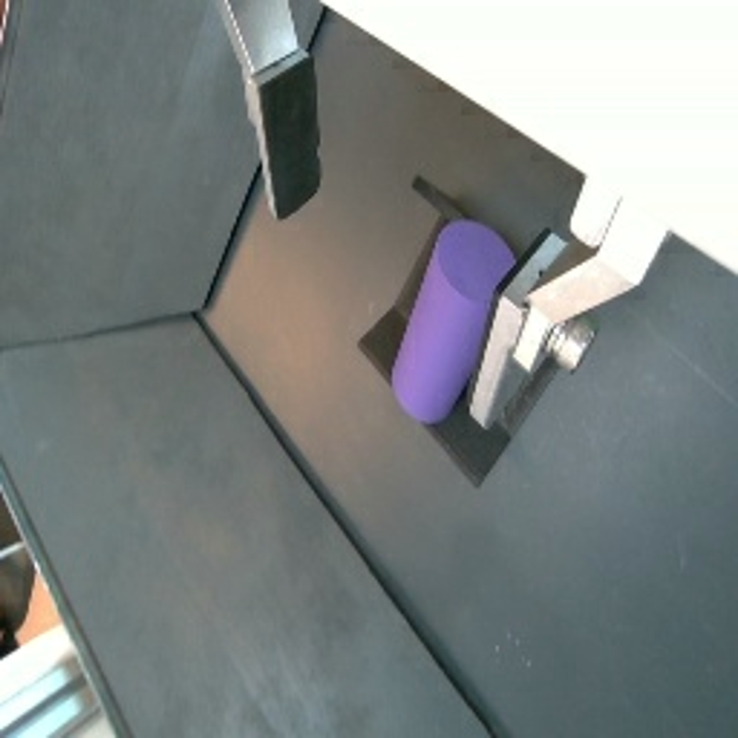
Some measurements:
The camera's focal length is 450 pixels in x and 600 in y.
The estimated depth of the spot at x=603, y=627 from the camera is 31 cm.
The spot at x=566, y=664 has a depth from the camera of 33 cm.
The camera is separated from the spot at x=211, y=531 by 40 cm.
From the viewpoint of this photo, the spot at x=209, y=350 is 46 cm away.
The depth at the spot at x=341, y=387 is 40 cm.
